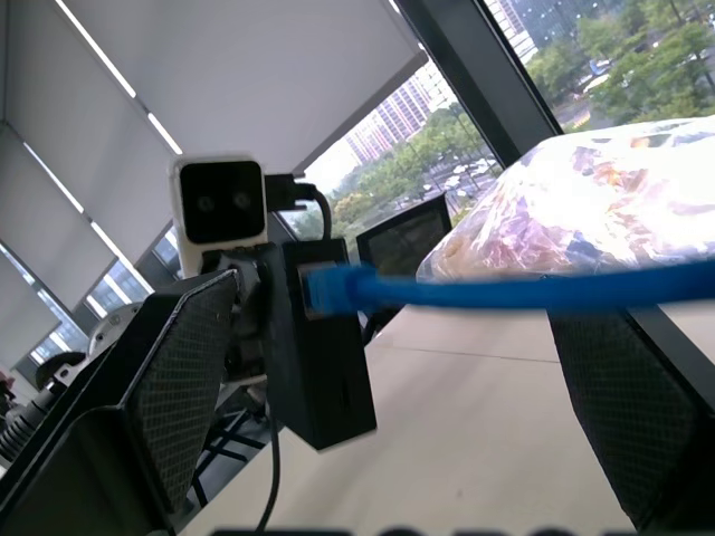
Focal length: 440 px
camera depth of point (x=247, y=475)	60.7 centimeters
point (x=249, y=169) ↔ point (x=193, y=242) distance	4.5 centimeters
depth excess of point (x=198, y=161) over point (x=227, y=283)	11.4 centimeters
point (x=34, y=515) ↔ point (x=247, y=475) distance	62.0 centimeters
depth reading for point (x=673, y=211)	35.5 centimeters
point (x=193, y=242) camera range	21.1 centimeters
